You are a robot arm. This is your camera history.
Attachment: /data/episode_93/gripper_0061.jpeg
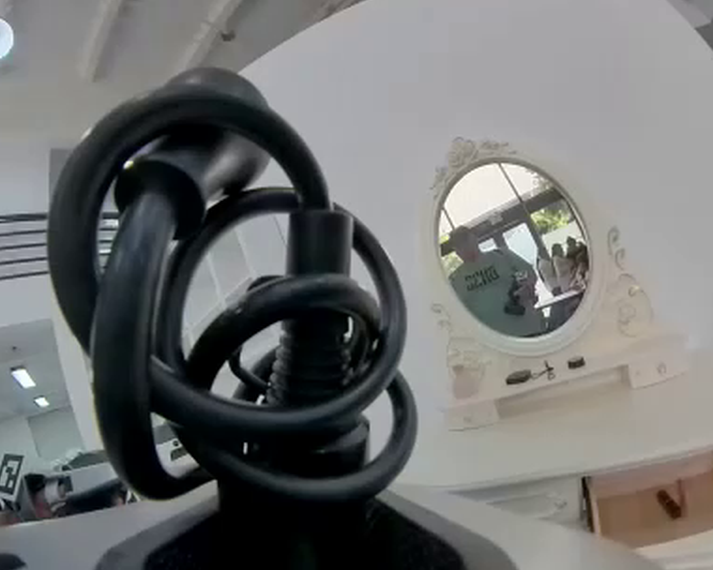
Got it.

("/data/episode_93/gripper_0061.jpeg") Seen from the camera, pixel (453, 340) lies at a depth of 97 cm.
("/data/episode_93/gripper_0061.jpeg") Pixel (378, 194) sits 113 cm from the camera.
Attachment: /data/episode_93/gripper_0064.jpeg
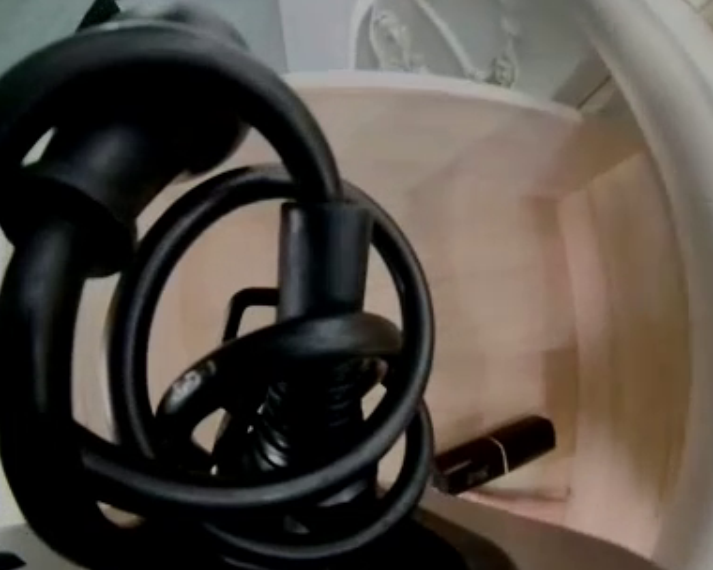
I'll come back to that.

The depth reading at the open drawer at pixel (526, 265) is 18 cm.
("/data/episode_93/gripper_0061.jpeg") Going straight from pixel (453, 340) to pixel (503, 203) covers 48 cm.
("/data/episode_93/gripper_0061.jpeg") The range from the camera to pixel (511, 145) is 86 cm.
